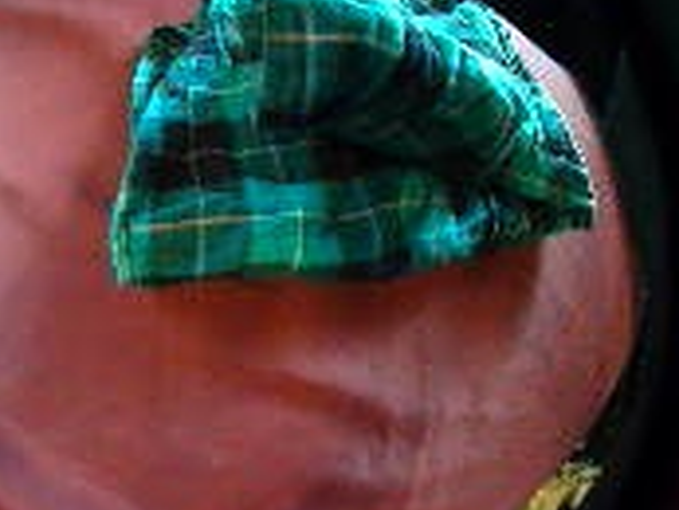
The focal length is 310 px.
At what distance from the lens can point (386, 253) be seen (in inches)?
6.09

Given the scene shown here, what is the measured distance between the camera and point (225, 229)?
0.122m

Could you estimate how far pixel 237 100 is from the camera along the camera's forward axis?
15.1 centimetres

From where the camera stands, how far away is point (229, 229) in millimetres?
122

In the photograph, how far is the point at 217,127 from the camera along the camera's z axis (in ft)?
0.466

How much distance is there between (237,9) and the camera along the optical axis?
6.20 inches

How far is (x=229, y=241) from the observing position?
122 mm

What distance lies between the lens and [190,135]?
0.434 feet
